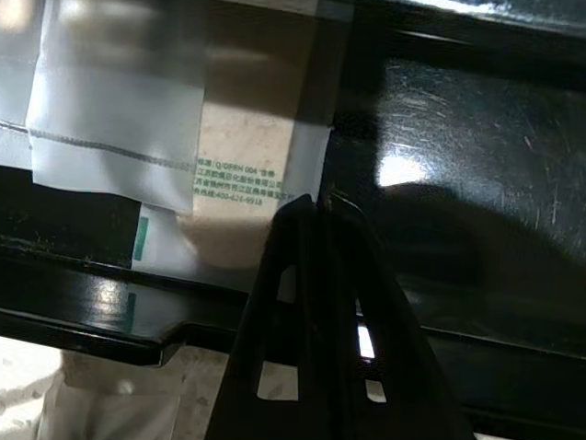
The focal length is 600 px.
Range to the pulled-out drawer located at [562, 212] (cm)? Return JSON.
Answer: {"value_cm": 14.4}
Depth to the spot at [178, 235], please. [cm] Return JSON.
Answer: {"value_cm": 14.5}
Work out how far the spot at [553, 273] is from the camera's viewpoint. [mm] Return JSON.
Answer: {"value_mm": 145}
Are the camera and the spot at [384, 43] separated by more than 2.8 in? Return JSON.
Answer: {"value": true}
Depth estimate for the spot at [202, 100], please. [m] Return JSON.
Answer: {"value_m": 0.142}
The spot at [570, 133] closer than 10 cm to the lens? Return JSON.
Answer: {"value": false}
